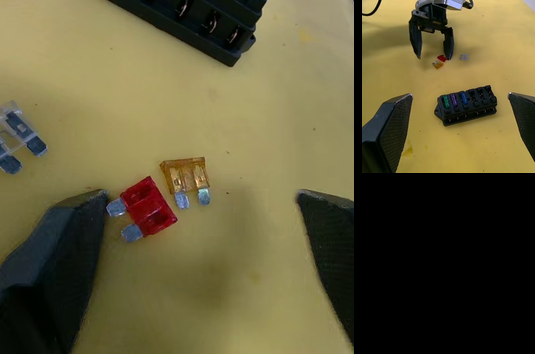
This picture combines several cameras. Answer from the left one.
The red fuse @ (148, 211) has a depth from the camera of 4 in.
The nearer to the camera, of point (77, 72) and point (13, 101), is point (13, 101).
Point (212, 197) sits 5 in from the camera.
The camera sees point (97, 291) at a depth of 3 in.
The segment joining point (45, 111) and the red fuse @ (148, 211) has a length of 2 in.
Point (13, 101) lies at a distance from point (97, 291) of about 3 in.
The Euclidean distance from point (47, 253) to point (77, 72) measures 3 in.
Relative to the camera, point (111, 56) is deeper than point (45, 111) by 1 in.
